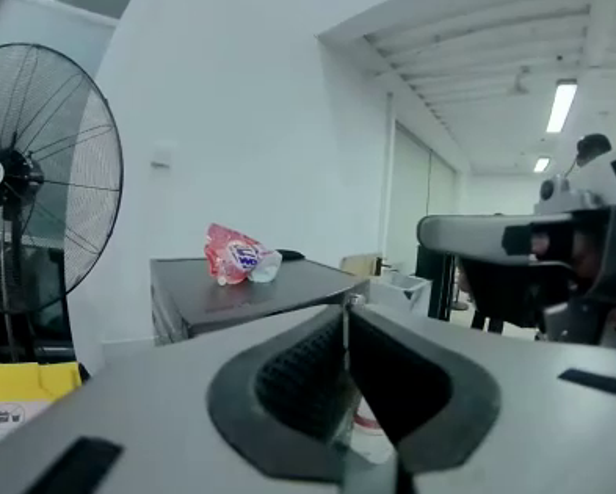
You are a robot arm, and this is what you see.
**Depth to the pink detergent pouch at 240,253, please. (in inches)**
28.1 inches

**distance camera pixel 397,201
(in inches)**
108.3 inches

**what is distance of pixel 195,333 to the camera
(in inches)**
17.5 inches

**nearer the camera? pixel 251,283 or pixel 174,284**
pixel 174,284

